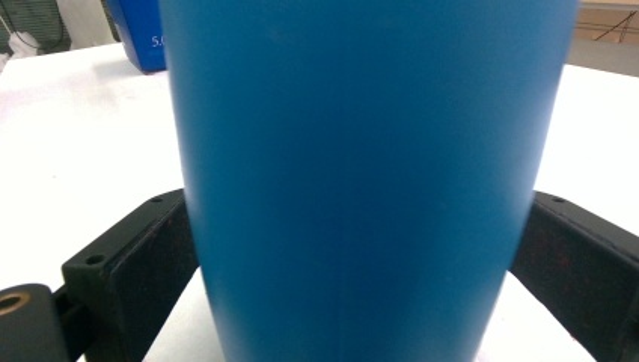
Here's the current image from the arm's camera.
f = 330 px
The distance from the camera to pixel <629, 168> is 7.2in.
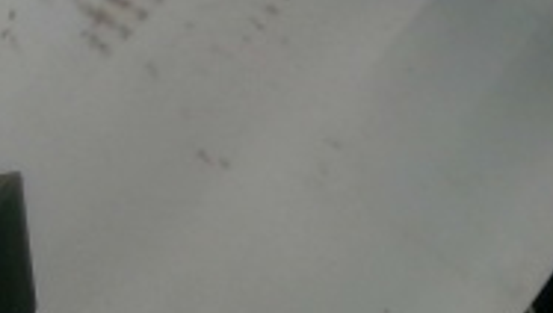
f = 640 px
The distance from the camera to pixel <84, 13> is 11.0in.
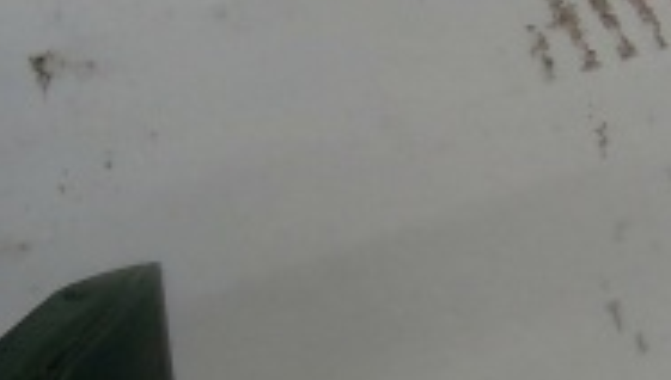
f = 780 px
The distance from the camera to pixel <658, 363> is 7.2in.
